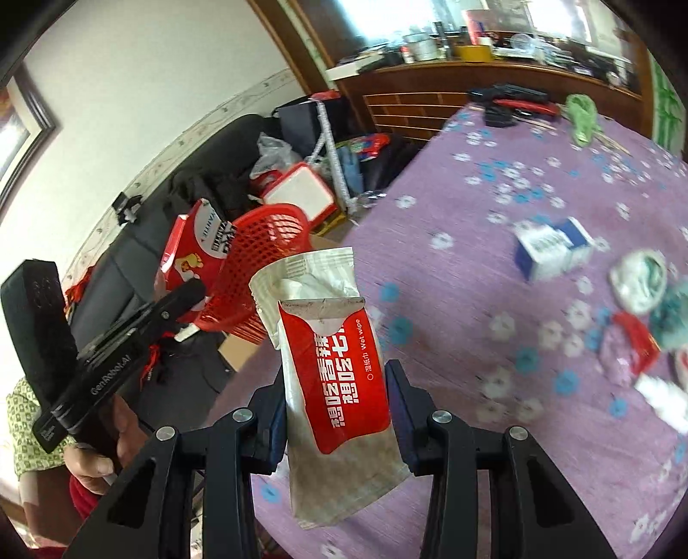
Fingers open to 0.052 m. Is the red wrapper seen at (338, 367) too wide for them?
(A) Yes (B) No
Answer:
B
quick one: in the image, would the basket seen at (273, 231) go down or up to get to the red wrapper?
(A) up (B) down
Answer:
B
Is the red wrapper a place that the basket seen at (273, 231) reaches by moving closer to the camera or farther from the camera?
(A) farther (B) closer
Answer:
B
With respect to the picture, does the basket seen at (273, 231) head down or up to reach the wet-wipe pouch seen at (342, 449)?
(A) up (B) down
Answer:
B
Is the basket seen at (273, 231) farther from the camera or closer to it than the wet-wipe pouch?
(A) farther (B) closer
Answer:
A
